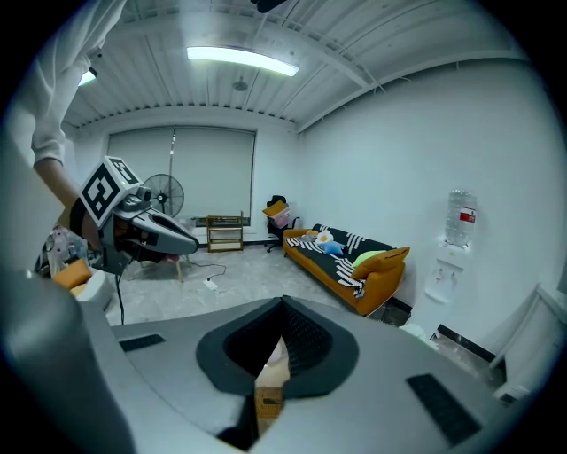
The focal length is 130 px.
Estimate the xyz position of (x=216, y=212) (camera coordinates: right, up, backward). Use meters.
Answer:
(-1.438, 0.314, -2.638)

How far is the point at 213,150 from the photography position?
2.367 m

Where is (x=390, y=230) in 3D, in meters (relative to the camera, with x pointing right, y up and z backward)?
(1.236, -0.044, -1.325)

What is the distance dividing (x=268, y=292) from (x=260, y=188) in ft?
6.900

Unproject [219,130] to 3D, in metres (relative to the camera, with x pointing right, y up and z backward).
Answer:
(-1.384, 2.045, -2.304)

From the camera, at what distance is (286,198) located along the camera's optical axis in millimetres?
3036

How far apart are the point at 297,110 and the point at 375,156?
1.890m

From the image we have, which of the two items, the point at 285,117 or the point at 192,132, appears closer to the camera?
the point at 192,132

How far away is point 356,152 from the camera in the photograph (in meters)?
1.668

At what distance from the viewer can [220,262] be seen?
2.030 meters

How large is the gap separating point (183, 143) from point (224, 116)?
99.1 cm

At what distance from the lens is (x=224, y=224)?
8.421ft

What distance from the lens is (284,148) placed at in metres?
2.807

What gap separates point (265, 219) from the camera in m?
2.955

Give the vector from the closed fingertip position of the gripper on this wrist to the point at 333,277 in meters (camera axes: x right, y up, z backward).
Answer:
(0.493, -0.443, -1.130)

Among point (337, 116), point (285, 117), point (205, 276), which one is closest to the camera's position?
point (205, 276)

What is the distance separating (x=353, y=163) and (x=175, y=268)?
10.100ft

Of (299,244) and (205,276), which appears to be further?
(299,244)

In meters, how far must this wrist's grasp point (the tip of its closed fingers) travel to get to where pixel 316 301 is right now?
1.485

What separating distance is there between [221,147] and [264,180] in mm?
1161

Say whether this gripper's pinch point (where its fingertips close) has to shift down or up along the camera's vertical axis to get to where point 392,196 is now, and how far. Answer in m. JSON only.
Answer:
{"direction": "up", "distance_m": 0.411}

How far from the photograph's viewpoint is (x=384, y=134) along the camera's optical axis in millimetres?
1257

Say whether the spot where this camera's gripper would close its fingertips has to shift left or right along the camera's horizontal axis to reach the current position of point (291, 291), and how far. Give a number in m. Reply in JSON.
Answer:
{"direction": "right", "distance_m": 0.094}

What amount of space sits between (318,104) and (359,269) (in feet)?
9.225

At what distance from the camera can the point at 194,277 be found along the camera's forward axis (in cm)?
150.7

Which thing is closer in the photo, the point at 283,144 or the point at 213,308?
the point at 213,308

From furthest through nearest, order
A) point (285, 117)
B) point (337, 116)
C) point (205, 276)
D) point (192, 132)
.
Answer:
point (285, 117)
point (192, 132)
point (337, 116)
point (205, 276)
